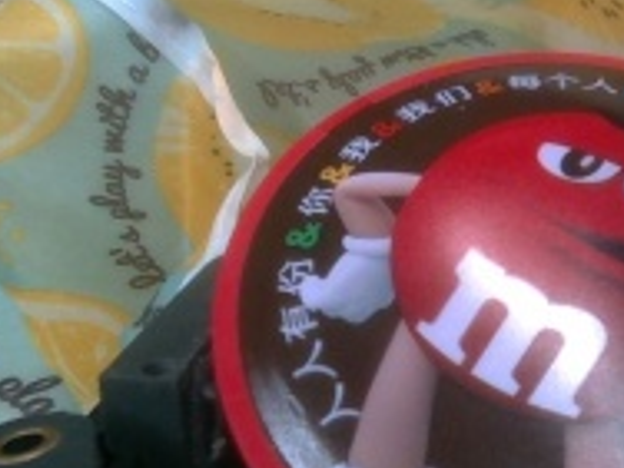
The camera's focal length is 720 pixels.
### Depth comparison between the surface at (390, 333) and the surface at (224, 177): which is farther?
the surface at (224, 177)

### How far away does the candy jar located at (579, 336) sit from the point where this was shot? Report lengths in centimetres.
6.5 cm

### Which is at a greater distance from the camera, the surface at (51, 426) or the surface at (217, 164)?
the surface at (217, 164)

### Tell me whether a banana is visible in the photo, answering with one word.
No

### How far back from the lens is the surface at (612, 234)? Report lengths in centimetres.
7.0 cm

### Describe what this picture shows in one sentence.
A round, red-rimmed M&M's container with a red candy character and Chinese characters on it sits beside a dark gripper part, against a pale green surface printed with orange slices and cursive writing.

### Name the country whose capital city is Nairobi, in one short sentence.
Nairobi is the capital of Kenya.

